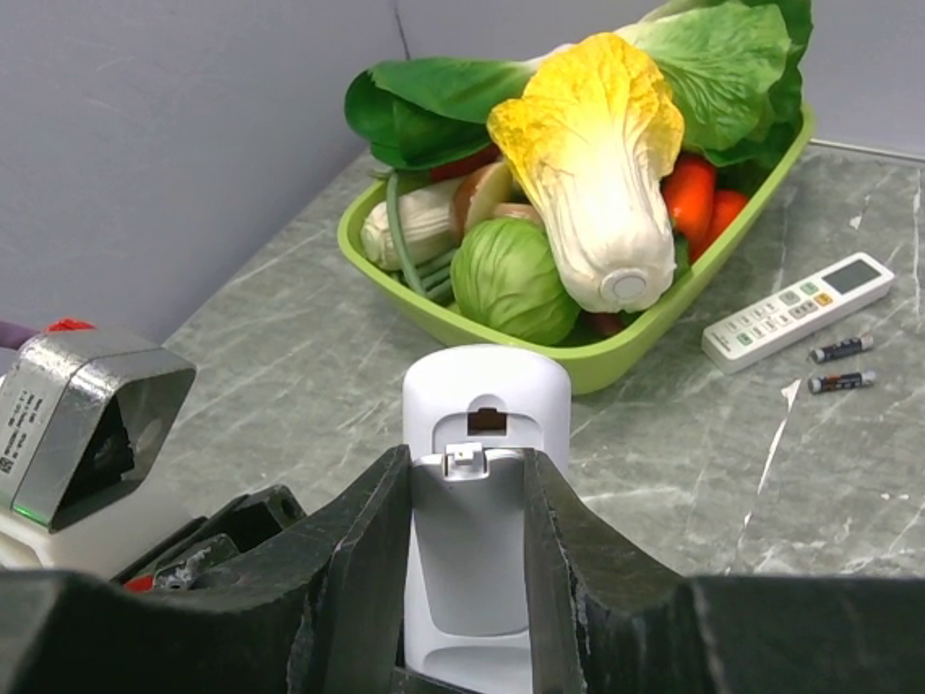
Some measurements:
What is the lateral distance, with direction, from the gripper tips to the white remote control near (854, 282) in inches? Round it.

It comes to 11in right.

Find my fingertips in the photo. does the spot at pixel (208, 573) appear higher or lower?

The spot at pixel (208, 573) is lower in the photo.

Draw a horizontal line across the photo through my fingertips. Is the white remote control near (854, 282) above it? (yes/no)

Yes.

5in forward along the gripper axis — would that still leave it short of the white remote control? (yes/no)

Yes.

